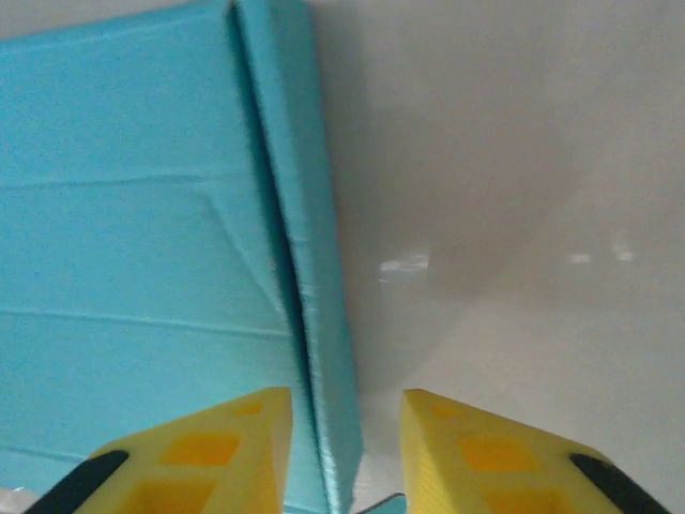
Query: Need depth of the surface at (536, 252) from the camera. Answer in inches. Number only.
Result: 3.9
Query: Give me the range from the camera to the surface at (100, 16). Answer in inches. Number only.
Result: 4.0
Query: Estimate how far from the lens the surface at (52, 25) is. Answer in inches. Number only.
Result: 4.2
